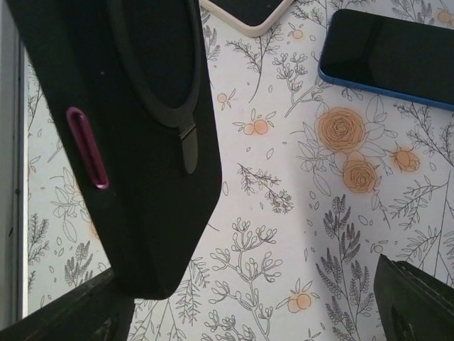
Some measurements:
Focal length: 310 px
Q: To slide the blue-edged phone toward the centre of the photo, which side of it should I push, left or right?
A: right
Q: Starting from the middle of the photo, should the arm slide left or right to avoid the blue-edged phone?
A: left
